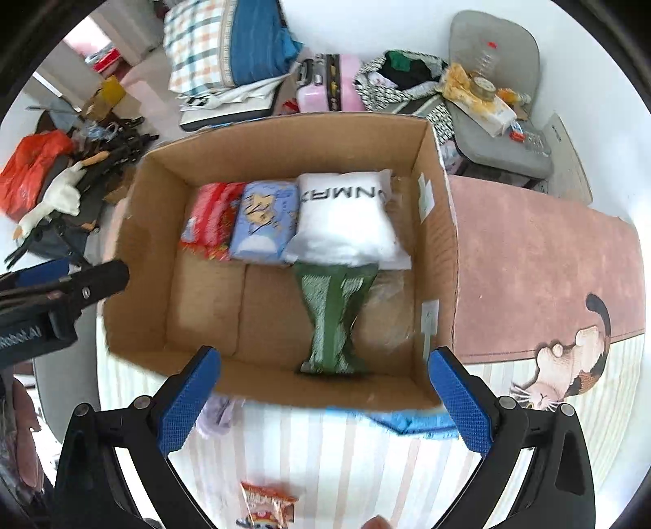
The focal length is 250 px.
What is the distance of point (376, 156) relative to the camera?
0.235m

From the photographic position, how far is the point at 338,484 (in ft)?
0.734

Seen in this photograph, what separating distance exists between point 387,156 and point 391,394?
22.4 cm

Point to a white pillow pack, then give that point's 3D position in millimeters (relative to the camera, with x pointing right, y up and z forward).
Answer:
(346, 220), at (20, 49, 205)

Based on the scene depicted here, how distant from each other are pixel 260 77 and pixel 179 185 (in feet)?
2.206

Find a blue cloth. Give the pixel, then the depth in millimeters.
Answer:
[411,423], 223 millimeters

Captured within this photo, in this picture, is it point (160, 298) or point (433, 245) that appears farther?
point (160, 298)

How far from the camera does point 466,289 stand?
0.813 ft

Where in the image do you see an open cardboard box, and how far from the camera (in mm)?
(440,228), 187 mm

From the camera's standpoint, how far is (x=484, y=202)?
262mm

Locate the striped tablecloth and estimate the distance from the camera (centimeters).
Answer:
(346, 452), 23.1 centimeters

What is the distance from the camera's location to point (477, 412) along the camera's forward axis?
0.200ft

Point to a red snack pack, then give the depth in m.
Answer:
[208,216], 0.256 m

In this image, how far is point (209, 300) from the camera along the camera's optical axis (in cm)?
27.3

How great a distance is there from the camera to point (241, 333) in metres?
0.262

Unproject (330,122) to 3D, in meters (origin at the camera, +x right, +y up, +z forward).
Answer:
(0.007, 0.142, 0.196)

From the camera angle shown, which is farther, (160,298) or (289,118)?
(160,298)

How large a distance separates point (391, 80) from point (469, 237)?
0.732 metres

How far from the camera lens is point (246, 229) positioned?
24.5cm

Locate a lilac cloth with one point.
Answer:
[216,415]

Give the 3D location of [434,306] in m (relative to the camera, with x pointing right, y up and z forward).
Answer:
(0.094, -0.022, 0.194)

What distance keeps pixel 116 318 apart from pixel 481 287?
0.403 m
